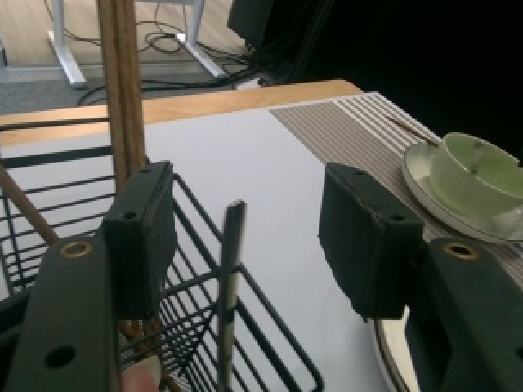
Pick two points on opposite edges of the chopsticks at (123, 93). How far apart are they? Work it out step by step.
Real span ≈ 1.9 cm
Edge pixels: (107, 95), (141, 92)
Span in the image = sqrt((141 - 107)^2 + (95 - 92)^2) = 34 px
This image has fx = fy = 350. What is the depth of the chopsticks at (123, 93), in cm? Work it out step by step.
Depth = focal length * real span / span in the image = 350 * 1.9 / 34 = 19.6 cm
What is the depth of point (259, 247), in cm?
34.5
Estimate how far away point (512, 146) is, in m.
1.175
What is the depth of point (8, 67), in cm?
153.5
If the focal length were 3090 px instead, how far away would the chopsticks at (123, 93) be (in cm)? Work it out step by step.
Depth = focal length * real span / span in the image = 3090 * 1.9 / 34 = 172.7 cm
